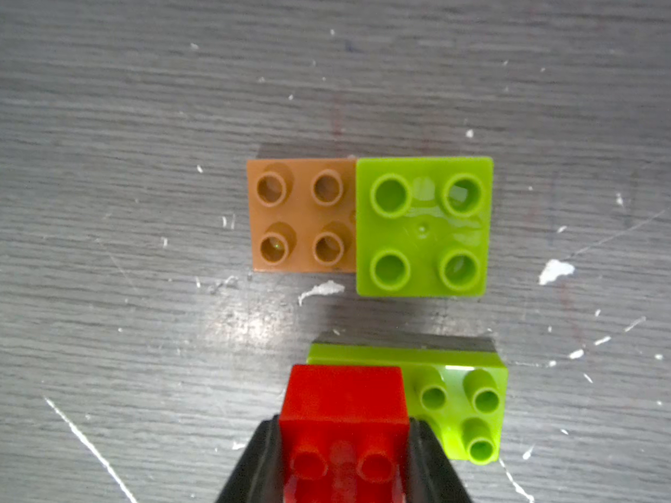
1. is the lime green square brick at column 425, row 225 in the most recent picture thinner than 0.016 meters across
Nope
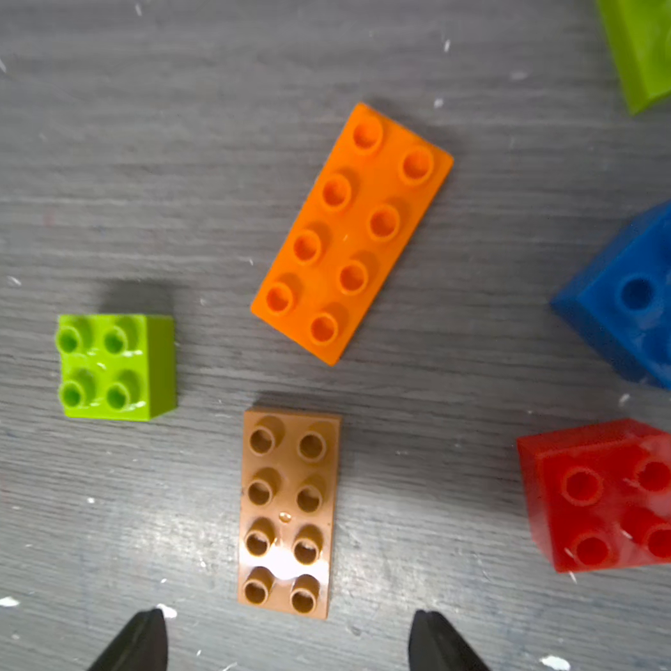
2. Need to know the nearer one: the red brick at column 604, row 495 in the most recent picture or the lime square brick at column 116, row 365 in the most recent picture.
The red brick, by the look of it.
